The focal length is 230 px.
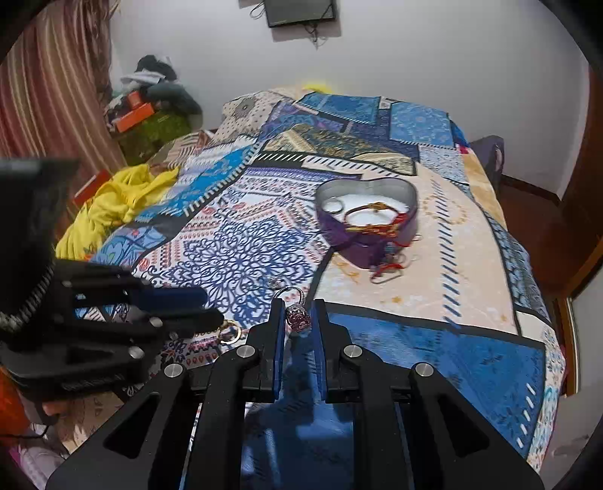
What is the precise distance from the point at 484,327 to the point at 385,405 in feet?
0.395

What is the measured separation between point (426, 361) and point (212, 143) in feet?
2.367

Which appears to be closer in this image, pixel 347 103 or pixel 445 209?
pixel 445 209

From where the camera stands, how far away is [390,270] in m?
0.170

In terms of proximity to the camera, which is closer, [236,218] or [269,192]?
[236,218]

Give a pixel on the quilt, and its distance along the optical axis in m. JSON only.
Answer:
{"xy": [433, 339], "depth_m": 0.117}

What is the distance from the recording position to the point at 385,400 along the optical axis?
5.3 centimetres

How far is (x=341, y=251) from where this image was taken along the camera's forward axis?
0.195m

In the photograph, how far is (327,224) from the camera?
199 millimetres

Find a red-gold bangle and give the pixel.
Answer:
[371, 217]

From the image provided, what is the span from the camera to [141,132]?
1192mm

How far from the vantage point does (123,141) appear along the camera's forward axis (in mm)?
1260

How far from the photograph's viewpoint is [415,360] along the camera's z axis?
112 mm

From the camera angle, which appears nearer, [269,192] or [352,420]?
[352,420]

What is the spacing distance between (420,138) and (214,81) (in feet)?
4.850

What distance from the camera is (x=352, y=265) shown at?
0.183 m

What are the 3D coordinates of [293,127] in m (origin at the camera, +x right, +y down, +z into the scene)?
(-0.001, -0.223, 0.385)

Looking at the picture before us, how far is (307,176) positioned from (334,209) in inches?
4.14

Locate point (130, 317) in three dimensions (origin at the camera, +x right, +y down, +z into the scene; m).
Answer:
(-0.135, 0.057, 0.153)
